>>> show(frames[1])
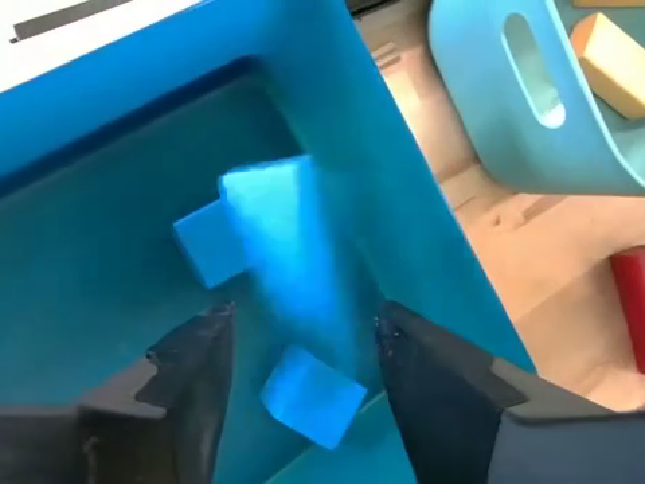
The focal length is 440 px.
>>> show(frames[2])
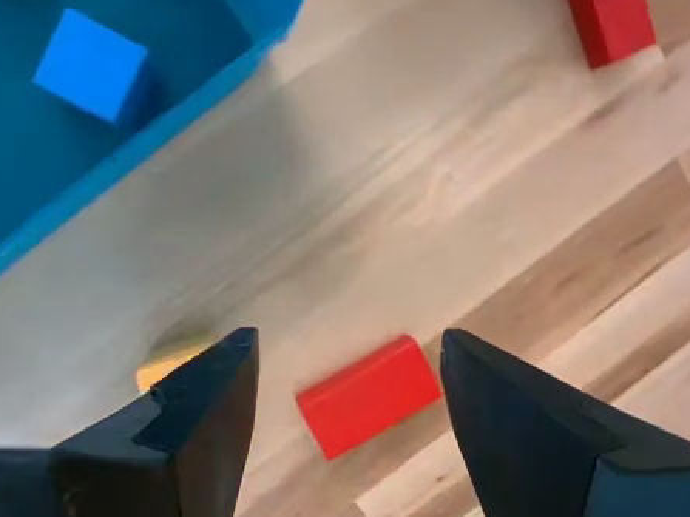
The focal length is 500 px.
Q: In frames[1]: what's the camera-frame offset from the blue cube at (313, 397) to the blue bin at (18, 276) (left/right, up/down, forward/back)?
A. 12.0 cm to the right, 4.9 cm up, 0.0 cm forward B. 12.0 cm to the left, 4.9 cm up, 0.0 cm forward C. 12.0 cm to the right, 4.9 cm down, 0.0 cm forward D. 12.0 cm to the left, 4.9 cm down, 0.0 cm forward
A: B
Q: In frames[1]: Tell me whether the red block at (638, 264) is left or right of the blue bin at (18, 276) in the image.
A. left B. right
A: B
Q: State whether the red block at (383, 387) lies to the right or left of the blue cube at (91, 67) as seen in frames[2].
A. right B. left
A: A
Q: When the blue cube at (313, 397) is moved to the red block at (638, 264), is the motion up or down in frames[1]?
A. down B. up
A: B
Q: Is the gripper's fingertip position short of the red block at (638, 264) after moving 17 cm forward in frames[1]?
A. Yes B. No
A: B
